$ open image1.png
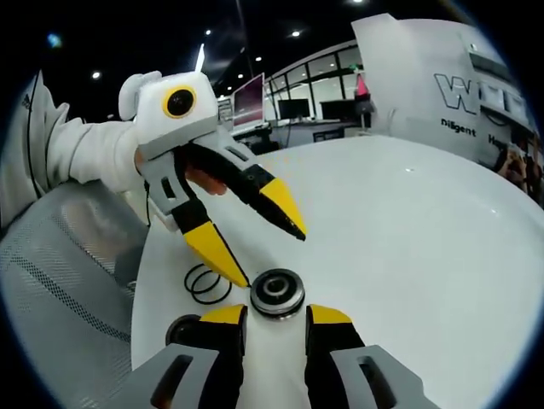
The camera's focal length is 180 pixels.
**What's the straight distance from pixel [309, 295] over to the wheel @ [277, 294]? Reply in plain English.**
~3.3 centimetres

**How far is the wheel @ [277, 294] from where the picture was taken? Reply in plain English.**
About 11.9 centimetres.

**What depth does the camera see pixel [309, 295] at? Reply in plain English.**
13.3 centimetres from the camera.

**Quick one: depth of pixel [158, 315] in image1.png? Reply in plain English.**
That's 12.6 centimetres.

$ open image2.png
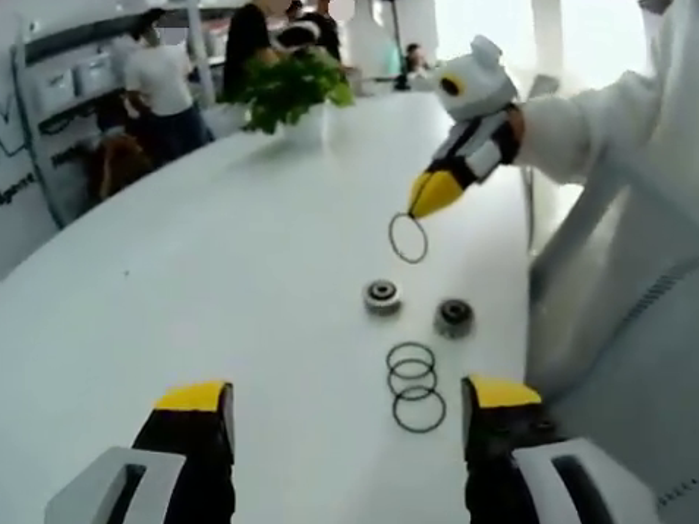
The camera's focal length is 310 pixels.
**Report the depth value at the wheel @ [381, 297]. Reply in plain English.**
32.2 centimetres or so.

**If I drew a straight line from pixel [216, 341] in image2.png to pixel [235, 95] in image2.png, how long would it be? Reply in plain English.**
approx 73.8 centimetres

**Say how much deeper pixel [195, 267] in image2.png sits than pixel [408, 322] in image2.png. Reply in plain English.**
Estimated 12.4 centimetres.

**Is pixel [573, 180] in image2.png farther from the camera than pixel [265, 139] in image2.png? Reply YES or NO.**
NO

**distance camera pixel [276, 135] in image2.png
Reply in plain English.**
About 107.9 centimetres from the camera.

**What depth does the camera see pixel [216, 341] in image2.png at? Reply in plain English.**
31.5 centimetres, roughly.

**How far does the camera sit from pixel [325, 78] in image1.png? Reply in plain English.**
I'd say 297.7 centimetres.

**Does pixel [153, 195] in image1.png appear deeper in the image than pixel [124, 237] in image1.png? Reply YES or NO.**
NO

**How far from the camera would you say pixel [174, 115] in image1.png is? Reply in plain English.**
It's about 11.3 centimetres away.

